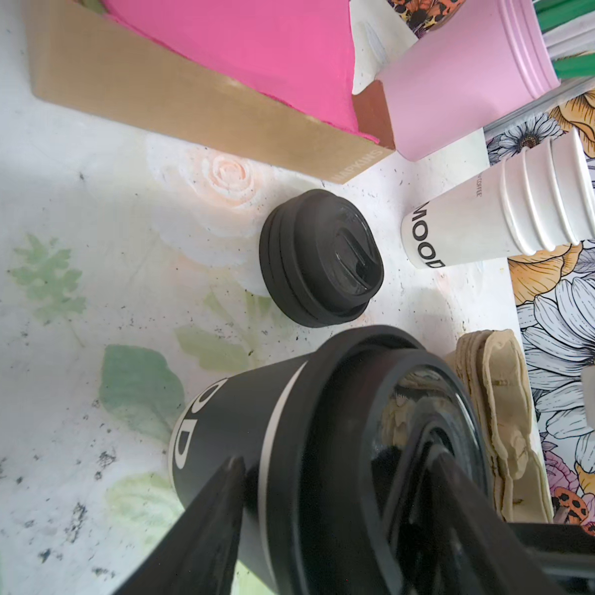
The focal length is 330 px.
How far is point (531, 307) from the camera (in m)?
0.675
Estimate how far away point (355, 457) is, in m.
0.077
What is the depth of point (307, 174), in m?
0.259
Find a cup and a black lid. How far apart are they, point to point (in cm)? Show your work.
Cup: pixel (521, 209), depth ≈ 26.9 cm
Black lid: pixel (319, 257), depth ≈ 19.8 cm
Offset in the image plane ≈ 16.4 cm
Depth offset = 26.9 - 19.8 = 7.1 cm
Distance = √(offset in the image plane² + depth offset²) = √(16.4² + 7.1²) = 17.9 cm
